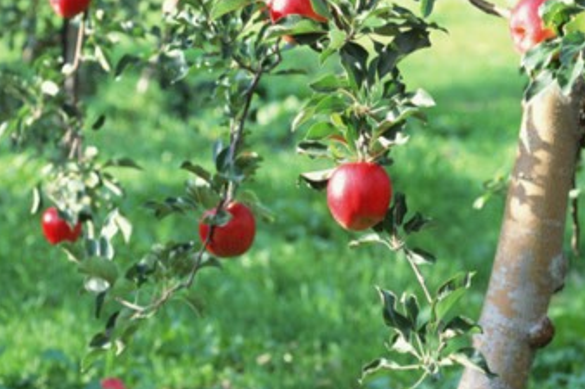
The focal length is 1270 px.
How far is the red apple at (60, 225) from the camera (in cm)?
270.3
